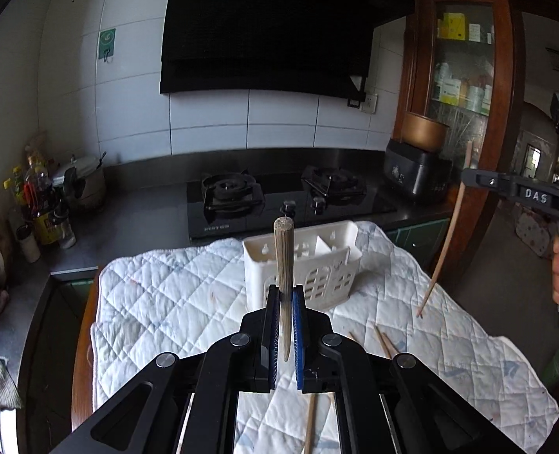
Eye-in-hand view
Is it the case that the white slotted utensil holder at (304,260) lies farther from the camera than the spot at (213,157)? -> no
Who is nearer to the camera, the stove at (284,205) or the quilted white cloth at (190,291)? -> Looks like the quilted white cloth.
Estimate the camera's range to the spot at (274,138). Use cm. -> About 106.3cm.
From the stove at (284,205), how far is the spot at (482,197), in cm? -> About 91.0cm.
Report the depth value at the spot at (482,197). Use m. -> The depth is 0.808m.
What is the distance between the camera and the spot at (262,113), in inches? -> Roughly 38.7in.
